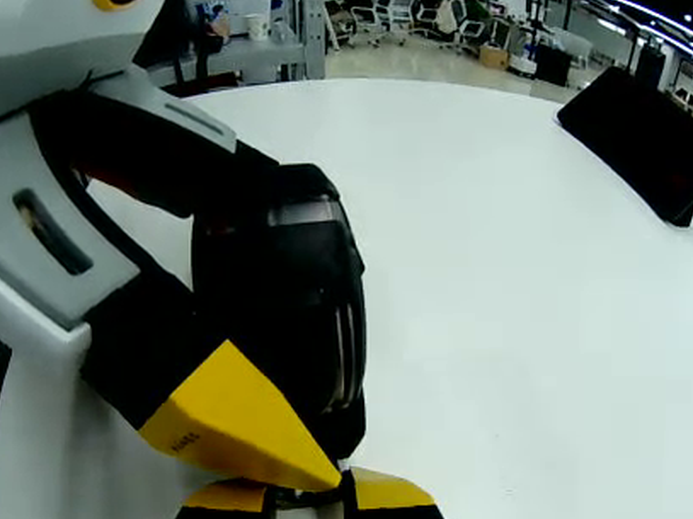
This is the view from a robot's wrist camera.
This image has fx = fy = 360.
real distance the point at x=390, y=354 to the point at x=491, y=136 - 280 mm.
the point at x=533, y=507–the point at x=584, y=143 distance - 445 mm.
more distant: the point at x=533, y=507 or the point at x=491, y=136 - The point at x=491, y=136.
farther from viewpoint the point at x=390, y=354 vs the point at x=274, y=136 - The point at x=274, y=136.
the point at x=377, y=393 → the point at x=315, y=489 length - 64 mm.
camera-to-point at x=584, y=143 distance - 384 mm.
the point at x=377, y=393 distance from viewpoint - 139 mm.
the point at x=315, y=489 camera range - 79 mm.
